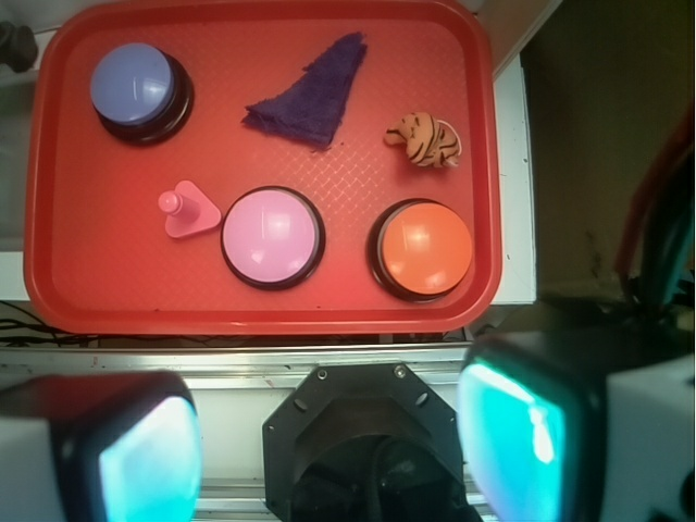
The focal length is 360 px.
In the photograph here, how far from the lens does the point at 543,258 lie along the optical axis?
32.0 centimetres

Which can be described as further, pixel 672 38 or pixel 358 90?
pixel 358 90

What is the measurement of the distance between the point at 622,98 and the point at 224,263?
342 mm

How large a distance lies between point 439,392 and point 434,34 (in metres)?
0.32

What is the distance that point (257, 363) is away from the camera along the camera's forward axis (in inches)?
11.42

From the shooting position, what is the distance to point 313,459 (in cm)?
21.3

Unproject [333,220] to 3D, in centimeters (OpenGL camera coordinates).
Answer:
(0.2, 4.0, -31.0)

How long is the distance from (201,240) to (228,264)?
1.39 inches

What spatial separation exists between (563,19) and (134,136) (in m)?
0.39

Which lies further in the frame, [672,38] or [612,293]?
[612,293]

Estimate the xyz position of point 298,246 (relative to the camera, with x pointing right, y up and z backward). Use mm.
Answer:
(-25, 16, -282)

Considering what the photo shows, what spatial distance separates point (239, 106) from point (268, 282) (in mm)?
161

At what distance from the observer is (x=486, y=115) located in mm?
304

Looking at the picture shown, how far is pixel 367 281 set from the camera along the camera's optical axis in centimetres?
30.9

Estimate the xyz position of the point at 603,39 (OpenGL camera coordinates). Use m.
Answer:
(0.216, 0.179, -0.255)

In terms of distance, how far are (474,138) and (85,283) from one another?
0.37 metres

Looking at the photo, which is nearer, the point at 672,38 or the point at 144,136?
the point at 672,38

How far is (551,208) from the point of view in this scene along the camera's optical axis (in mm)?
319

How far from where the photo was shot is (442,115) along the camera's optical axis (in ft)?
1.04

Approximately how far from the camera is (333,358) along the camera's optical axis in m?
0.29

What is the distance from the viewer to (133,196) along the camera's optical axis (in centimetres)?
31.1
